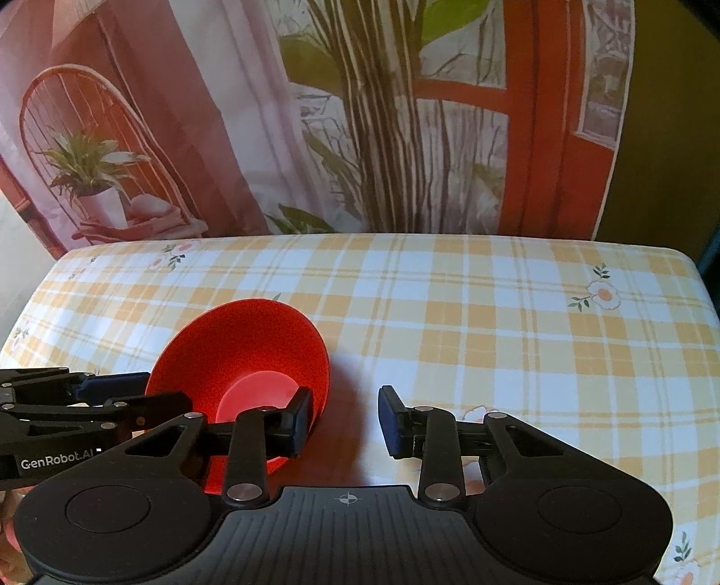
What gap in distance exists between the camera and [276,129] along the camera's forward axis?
0.964 feet

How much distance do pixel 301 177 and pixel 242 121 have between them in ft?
0.293

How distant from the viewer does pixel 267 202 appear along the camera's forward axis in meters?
0.381

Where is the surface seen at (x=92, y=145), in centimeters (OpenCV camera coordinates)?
(-36.8, -24.6, 34.2)

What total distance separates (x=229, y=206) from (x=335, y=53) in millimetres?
249

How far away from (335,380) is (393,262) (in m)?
0.109

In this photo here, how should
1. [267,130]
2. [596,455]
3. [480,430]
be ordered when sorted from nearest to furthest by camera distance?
1. [480,430]
2. [596,455]
3. [267,130]

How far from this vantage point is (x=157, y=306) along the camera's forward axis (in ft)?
0.968

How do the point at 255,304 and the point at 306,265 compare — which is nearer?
the point at 255,304

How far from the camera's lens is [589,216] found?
24.6 cm

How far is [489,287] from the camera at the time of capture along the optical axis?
0.228 metres

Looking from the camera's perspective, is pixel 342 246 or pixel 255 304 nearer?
pixel 255 304

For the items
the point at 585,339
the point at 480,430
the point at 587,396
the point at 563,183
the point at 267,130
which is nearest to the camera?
the point at 480,430

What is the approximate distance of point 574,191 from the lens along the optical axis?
0.235 metres

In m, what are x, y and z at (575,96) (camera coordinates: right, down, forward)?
(0.178, -0.167, 0.170)

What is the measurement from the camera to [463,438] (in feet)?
0.274

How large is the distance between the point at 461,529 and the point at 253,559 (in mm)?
34

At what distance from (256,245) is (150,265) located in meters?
0.139

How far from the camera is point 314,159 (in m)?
0.314

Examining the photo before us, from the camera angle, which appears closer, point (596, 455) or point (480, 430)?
point (480, 430)

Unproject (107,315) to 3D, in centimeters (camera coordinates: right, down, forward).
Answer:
(-26.2, 0.2, 30.8)

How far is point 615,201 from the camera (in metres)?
0.223

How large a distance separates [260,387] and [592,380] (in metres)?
0.207
